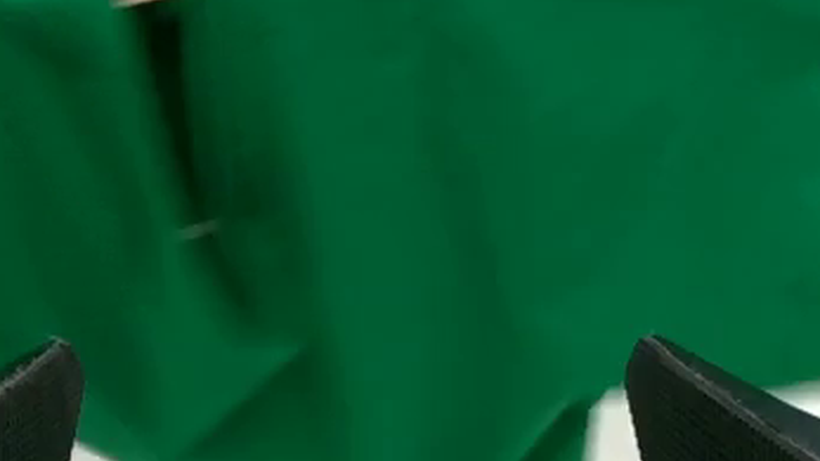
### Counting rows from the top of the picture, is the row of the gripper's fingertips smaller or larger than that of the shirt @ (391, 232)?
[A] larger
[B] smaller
A

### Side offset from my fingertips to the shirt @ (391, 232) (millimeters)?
right: 10 mm

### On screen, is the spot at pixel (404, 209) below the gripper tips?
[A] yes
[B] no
B

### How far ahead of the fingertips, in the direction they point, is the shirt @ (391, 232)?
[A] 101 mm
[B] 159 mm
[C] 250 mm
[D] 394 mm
A

